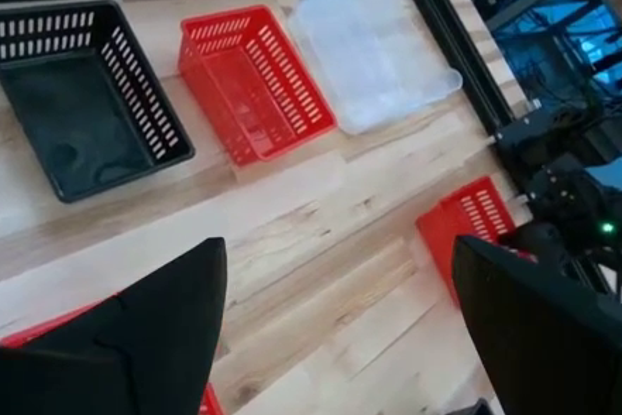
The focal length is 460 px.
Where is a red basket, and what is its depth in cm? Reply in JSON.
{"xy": [254, 89], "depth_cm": 51.3}
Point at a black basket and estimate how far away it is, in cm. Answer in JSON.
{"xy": [103, 130], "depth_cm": 40.3}
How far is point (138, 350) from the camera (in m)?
0.062
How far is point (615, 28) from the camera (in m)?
1.741
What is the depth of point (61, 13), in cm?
37.2
